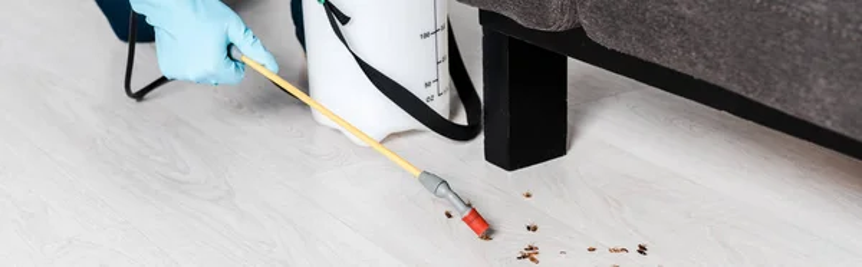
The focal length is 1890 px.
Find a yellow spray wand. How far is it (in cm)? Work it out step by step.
Pixel: (408, 167)
Edges: (230, 49), (489, 227)
Size in pixels = √((489 − 230)² + (227 − 49)²) = 314 px
True size ≈ 36.6 cm
Depth = focal length × true size ÷ size in pixels = 1890 × 36.6 ÷ 314 = 220.3 cm
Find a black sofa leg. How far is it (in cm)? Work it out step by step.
Pixel: (522, 102)
Edges: (513, 38), (529, 165)
Size in pixels = √((529 − 513)² + (165 − 38)²) = 128 px
True size ≈ 16.0 cm
Depth = focal length × true size ÷ size in pixels = 1890 × 16.0 ÷ 128 = 236.2 cm
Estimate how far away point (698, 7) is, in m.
1.893
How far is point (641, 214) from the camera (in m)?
2.228
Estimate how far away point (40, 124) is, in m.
2.598
